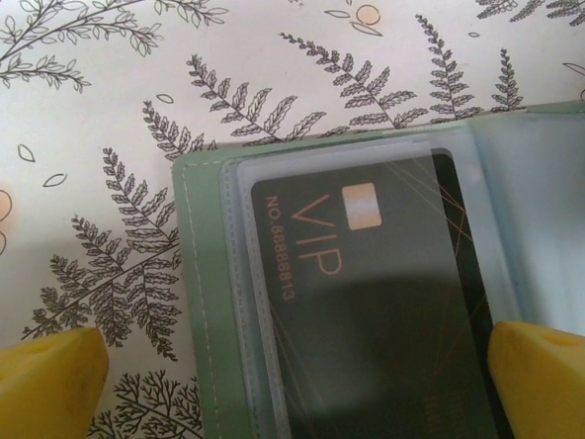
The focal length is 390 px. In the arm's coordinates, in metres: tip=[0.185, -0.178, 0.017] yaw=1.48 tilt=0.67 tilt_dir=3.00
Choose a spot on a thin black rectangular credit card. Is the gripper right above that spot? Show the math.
Thin black rectangular credit card: at (380, 310)
Spot straight below the gripper: (296, 343)
Gap right in the image ≈ 0.020 m
Gap up in the image ≈ 0.008 m
Image right, in the arm's axes = (cos(yaw), sin(yaw)) = (cos(1.48), sin(1.48)) = (0.091, 0.996)
Image up, in the arm's axes = (-sin(yaw), cos(yaw)) = (-0.996, 0.091)
Move = gap right × image right + gap up × image up = 0.020 × (0.091, 0.996) + 0.008 × (-0.996, 0.091) = (-0.006, 0.021) m
New position = tip + move = (0.185, -0.178) + (-0.006, 0.021) = (0.179, -0.157) m
Length of the move = √((-0.006)² + 0.021²) = 0.022 m
Lined up (within 0.02 m)? 0.022 ≥ 0.02, so no
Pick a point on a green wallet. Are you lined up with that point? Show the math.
Green wallet: at (355, 265)
Spot straight below the gripper: (296, 343)
Gap right in the image ≈ 0.014 m
Gap up in the image ≈ 0.018 m
Image right, in the arm's axes = (cos(yaw), sin(yaw)) = (cos(1.48), sin(1.48)) = (0.091, 0.996)
Image up, in the arm's axes = (-sin(yaw), cos(yaw)) = (-0.996, 0.091)
Move = gap right × image right + gap up × image up = 0.014 × (0.091, 0.996) + 0.018 × (-0.996, 0.091) = (-0.017, 0.016) m
New position = tip + move = (0.185, -0.178) + (-0.017, 0.016) = (0.168, -0.162) m
Length of the move = √((-0.017)² + 0.016²) = 0.023 m
Lined up (within 0.02 m)? 0.023 ≥ 0.02, so no
